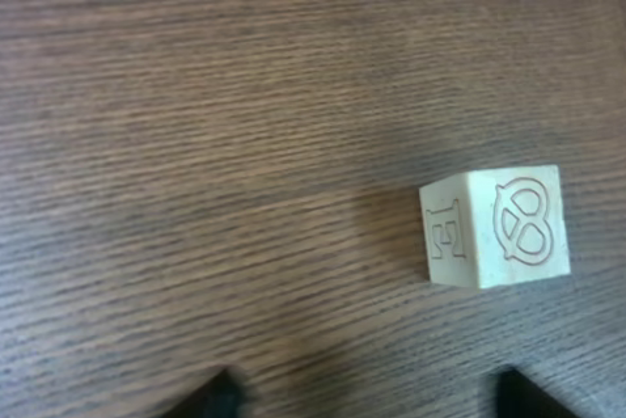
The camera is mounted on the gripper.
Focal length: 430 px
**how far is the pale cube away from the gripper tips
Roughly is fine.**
5 centimeters

